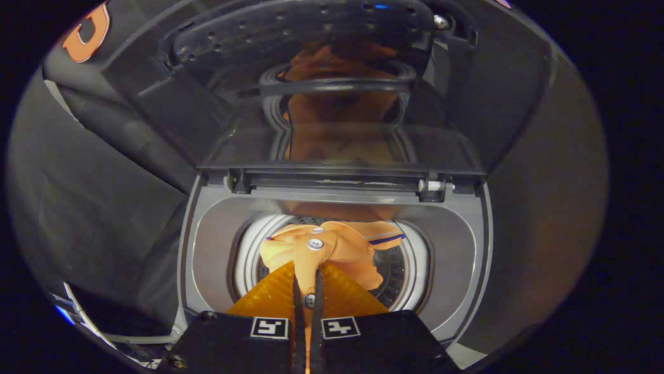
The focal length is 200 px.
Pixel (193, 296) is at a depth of 6.6 in.
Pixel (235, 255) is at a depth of 9.3 in.
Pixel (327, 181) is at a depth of 7.8 in.
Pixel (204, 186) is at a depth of 8.5 in.
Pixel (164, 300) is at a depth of 27.1 in.
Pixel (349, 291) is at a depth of 3.9 in.
